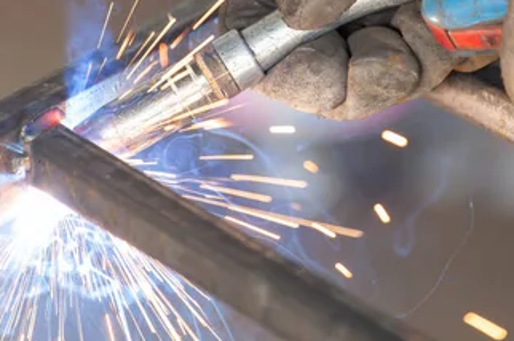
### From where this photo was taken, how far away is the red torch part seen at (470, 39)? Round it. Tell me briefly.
The camera sees the red torch part seen at (470, 39) at a depth of 60 centimeters.

